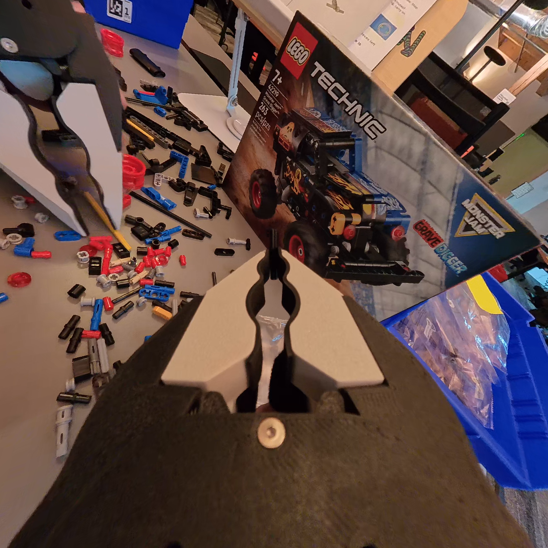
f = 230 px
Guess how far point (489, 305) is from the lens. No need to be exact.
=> 0.31 m.
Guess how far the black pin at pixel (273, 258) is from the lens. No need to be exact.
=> 0.13 m.
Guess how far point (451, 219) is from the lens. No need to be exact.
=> 0.17 m.
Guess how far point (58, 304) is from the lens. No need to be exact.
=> 0.16 m.
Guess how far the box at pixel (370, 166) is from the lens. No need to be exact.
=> 0.19 m.
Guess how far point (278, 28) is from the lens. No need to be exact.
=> 0.31 m.
